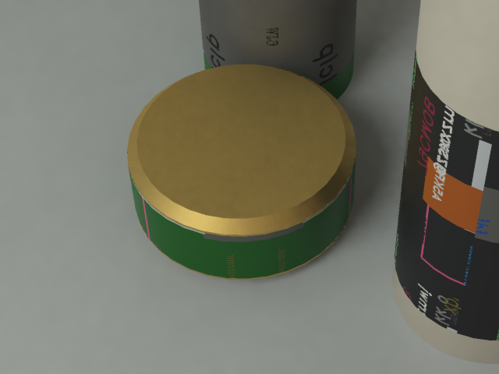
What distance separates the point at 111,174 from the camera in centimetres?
47.3

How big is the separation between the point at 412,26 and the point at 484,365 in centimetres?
17.4

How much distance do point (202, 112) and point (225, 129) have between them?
13 mm

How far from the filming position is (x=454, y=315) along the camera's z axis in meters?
0.396

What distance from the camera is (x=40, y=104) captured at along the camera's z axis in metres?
0.499

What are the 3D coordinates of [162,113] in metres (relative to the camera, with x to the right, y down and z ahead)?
(-0.033, -0.028, 0.445)

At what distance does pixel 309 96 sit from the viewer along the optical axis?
44.9 centimetres

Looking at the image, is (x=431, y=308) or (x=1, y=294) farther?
(x=1, y=294)

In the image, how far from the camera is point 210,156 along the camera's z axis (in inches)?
16.96

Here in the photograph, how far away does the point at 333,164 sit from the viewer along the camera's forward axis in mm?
426

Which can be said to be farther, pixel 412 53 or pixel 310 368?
pixel 412 53

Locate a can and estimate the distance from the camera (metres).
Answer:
[242, 171], 0.426 metres

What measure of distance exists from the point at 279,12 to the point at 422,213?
11.1 centimetres

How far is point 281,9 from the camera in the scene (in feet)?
1.454

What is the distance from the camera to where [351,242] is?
447mm

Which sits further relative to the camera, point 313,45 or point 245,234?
point 313,45

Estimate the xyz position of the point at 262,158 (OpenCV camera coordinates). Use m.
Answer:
(0.005, -0.010, 0.429)

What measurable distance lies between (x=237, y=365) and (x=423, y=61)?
0.450 ft
